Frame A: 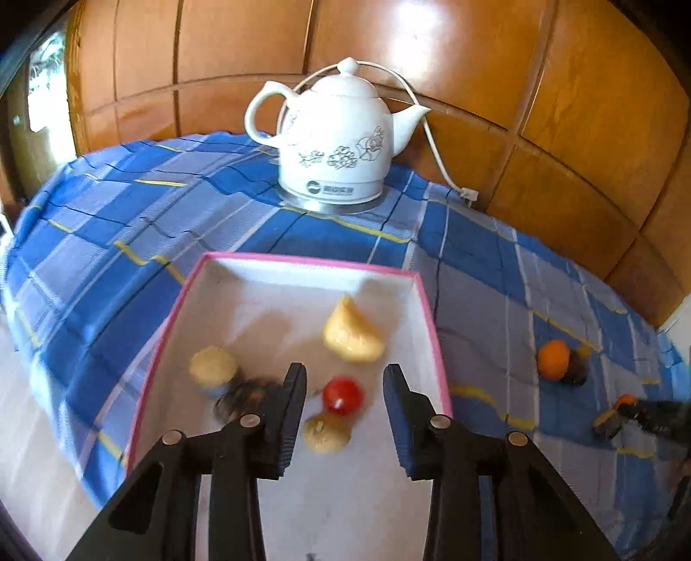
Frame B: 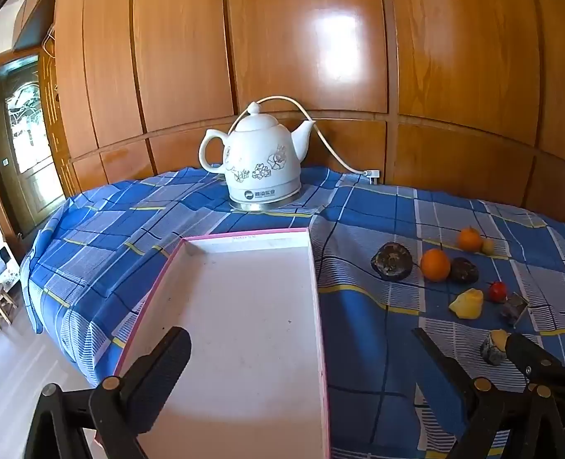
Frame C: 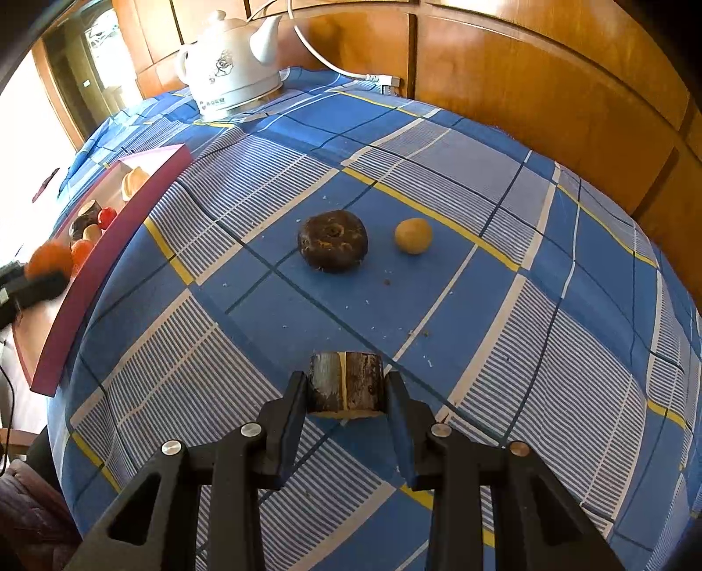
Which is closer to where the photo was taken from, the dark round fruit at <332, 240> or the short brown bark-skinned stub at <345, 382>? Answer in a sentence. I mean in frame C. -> The short brown bark-skinned stub is nearer the lens.
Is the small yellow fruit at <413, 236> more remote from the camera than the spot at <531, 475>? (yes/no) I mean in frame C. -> yes
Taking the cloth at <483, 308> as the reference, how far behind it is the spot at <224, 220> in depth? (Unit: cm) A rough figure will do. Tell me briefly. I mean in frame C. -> 4 cm, approximately.
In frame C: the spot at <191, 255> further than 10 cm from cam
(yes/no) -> yes
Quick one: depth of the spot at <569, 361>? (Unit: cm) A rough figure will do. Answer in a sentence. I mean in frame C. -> It's 13 cm away.
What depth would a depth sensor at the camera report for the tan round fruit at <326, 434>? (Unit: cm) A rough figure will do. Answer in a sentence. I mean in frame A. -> The camera is 13 cm from the tan round fruit at <326, 434>.
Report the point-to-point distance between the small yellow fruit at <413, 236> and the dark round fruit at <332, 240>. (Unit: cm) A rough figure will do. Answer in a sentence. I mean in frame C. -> I get 5 cm.
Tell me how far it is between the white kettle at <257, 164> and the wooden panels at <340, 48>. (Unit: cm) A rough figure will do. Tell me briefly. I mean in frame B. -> Looks like 33 cm.
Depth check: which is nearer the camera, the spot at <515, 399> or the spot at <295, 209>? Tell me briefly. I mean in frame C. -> the spot at <515, 399>
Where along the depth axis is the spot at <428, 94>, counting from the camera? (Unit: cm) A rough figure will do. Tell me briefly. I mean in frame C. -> Somewhere near 30 cm.
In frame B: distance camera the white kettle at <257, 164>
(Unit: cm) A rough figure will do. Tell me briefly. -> 44 cm, roughly.
